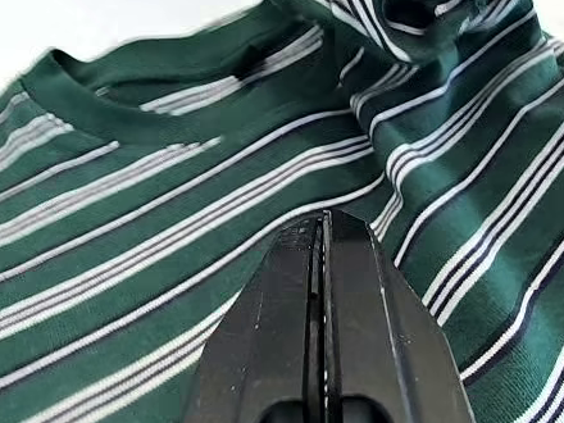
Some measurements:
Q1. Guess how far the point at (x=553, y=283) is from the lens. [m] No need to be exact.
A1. roughly 0.12m

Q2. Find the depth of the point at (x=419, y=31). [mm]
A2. roughly 134mm

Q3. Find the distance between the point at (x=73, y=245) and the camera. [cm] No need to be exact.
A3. roughly 14cm

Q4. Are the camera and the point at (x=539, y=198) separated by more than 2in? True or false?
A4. true

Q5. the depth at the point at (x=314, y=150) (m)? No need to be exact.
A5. roughly 0.15m

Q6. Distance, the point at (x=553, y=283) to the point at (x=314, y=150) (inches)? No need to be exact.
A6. roughly 4in

